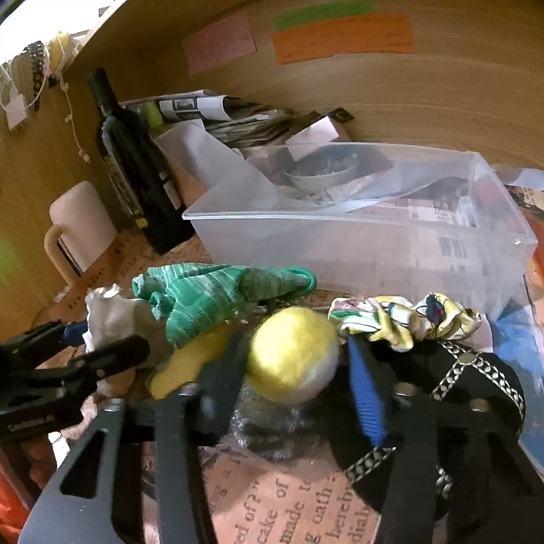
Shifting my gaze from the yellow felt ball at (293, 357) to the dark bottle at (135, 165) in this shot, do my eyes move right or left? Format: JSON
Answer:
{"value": "left"}
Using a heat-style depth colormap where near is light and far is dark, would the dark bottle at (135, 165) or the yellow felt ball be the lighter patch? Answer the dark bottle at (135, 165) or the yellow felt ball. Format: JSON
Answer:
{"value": "the yellow felt ball"}
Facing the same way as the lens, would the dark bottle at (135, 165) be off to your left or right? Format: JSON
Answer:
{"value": "left"}
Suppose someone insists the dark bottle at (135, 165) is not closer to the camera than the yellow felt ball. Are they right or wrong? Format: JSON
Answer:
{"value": "right"}
